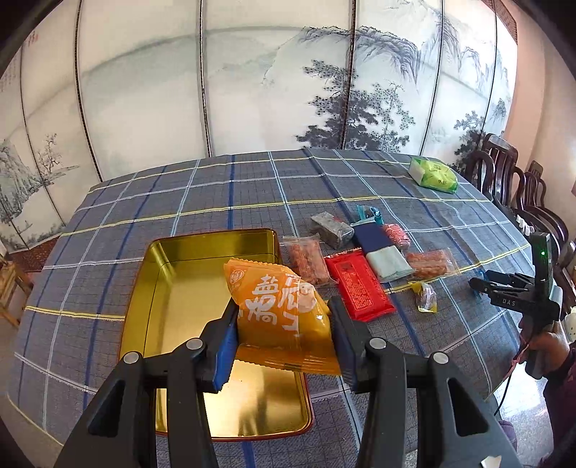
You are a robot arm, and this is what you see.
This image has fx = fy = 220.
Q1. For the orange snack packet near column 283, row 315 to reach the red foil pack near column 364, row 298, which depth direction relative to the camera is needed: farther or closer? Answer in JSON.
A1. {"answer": "farther"}

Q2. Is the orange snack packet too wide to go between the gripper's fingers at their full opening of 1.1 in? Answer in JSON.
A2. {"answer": true}

